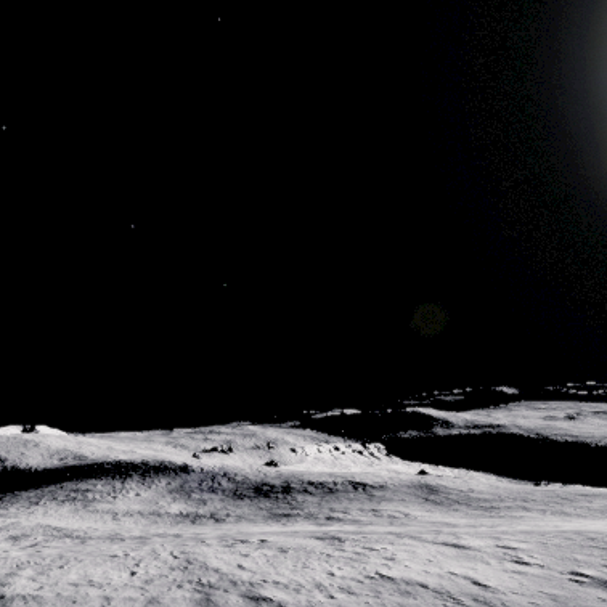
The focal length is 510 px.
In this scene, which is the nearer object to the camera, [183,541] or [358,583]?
[358,583]

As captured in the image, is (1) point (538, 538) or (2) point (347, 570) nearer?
(2) point (347, 570)

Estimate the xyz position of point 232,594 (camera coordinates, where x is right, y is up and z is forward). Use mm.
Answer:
(-1992, -8253, 13287)

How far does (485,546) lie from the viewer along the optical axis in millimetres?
18688

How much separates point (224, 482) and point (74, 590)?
6286cm

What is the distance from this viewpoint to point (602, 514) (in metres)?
41.5

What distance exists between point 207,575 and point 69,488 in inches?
2588

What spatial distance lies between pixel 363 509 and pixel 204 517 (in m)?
17.0

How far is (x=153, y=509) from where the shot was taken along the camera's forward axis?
5779 centimetres

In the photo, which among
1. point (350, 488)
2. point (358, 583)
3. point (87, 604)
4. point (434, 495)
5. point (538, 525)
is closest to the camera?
point (87, 604)

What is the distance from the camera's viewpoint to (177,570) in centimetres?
1635

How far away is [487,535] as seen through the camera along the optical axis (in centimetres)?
2195

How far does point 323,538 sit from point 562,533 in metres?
12.1

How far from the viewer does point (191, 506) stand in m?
59.9

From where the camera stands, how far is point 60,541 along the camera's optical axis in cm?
3545

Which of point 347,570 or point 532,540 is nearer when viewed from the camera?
point 347,570

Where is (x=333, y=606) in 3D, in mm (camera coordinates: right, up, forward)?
(781, -8027, 12263)

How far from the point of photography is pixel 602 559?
16.1 m

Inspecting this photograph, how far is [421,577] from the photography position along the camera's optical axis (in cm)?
1456

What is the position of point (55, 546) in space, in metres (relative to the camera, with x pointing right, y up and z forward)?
(-15.61, -15.69, 31.20)

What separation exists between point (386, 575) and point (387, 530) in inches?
469

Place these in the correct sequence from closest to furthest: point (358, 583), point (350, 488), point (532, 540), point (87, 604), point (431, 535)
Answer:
point (87, 604) < point (358, 583) < point (532, 540) < point (431, 535) < point (350, 488)

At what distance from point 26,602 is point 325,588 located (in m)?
8.15
